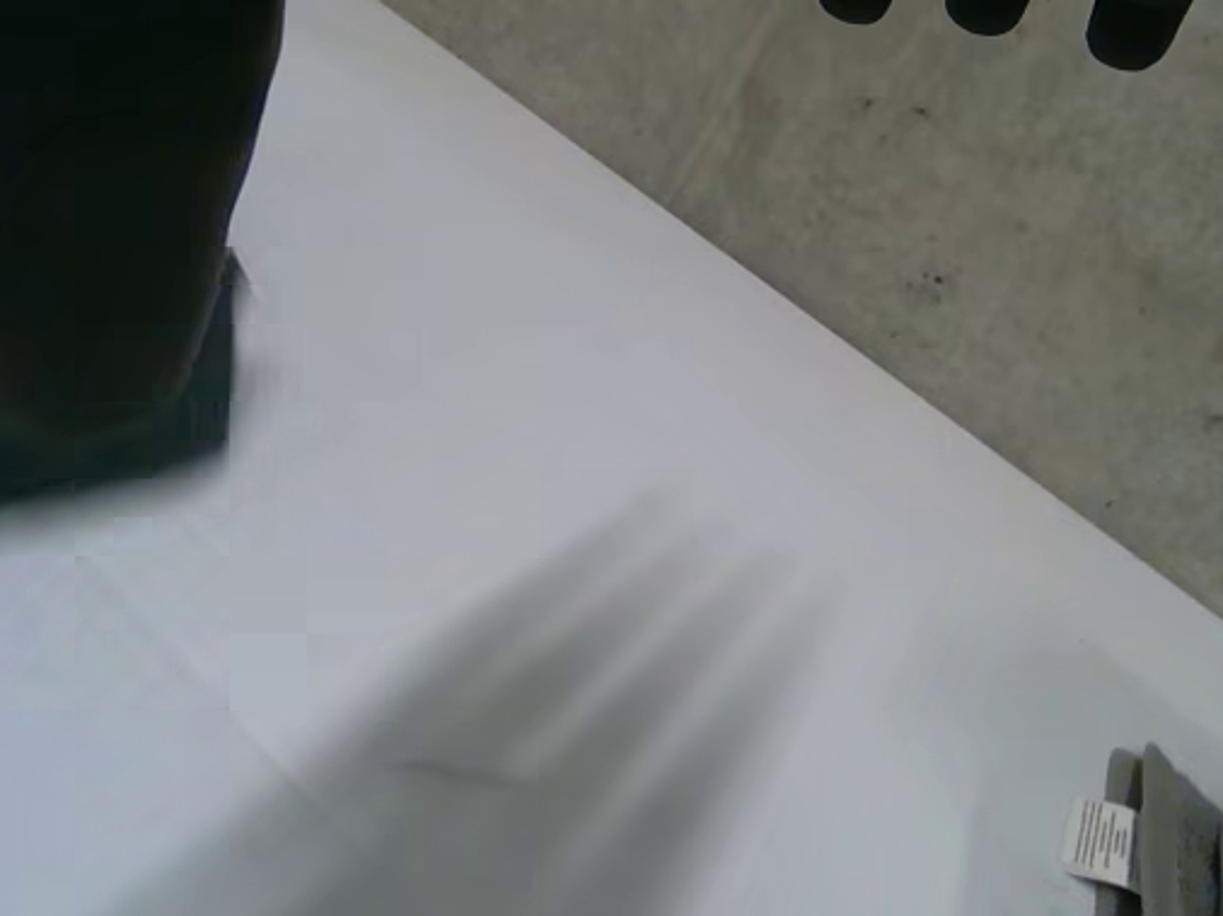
What's the grasp width for the small white label at (1098, 835)? Use cm.
=> around 3 centimetres
Guess how far the small white label at (1098, 835) is from the lens. Use cm.
=> around 37 centimetres
